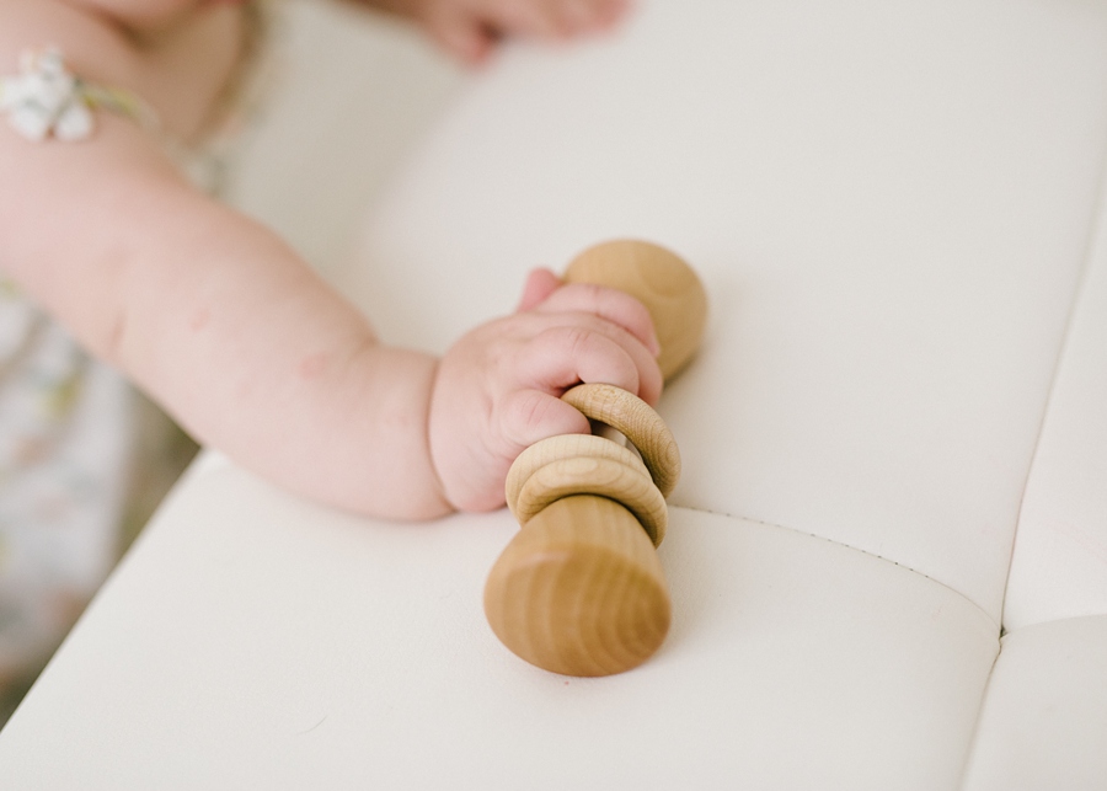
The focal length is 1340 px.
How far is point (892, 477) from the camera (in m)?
0.366
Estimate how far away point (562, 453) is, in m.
0.319
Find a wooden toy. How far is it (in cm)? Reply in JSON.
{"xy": [599, 496], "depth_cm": 31.7}
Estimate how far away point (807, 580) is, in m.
0.343
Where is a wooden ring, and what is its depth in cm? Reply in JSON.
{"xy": [597, 485], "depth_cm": 31.3}
